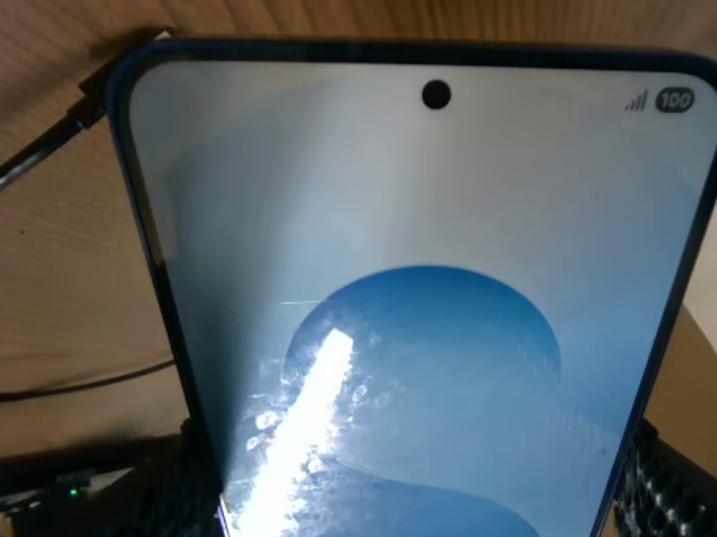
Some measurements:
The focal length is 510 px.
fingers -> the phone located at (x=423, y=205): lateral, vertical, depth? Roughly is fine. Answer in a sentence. To touch the phone located at (x=423, y=205), the robot must shift its gripper 0 cm right, 5 cm up and 1 cm back.
